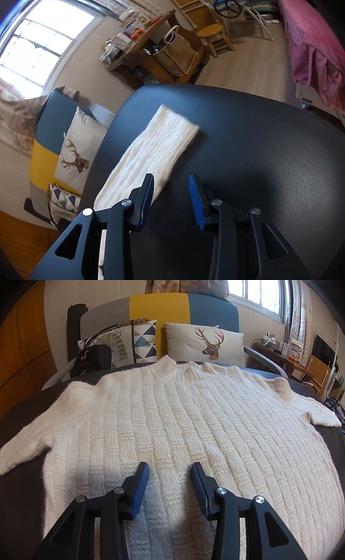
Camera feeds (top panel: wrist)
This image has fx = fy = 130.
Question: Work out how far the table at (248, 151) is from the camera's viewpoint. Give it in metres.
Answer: Depth: 0.096 metres.

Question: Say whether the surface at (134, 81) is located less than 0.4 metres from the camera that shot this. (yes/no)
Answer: no

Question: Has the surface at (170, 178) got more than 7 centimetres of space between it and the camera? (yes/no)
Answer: yes

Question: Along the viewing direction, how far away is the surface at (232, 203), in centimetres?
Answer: Approximately 9.0 centimetres.

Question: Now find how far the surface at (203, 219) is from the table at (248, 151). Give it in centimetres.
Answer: Roughly 6.7 centimetres in a straight line.

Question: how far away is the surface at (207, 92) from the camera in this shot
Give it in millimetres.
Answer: Looks like 147 millimetres.

